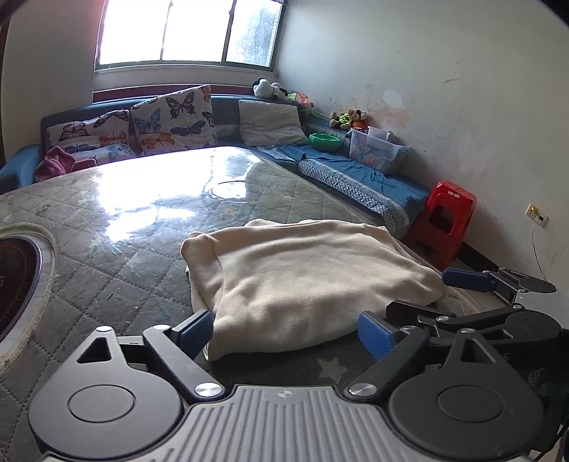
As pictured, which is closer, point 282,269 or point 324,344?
point 324,344

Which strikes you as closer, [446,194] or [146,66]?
[446,194]

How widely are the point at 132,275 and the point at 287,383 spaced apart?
187 mm

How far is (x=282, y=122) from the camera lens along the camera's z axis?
6.807ft

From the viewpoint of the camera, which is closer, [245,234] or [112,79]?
[245,234]

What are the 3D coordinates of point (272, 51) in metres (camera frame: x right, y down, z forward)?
(-0.146, -2.322, 2.475)

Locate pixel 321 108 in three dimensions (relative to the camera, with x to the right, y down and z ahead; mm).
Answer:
(357, -1388, 2346)

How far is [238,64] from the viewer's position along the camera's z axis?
2.366m

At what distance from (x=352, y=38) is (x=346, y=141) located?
3.447 feet

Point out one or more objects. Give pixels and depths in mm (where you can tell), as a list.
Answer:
- quilted table (107, 270): 239 mm
- cream garment (306, 277): 260 mm
- round induction hob (18, 277)
- red stool (445, 224): 1533 mm

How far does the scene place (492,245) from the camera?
146.4cm

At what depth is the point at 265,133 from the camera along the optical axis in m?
1.992

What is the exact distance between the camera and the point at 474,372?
0.184 feet

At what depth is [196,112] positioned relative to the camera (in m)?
1.636

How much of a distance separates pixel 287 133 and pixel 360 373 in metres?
2.131

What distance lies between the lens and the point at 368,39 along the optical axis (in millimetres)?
1653

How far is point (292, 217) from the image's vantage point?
15.77 inches

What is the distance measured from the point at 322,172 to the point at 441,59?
1.312 meters
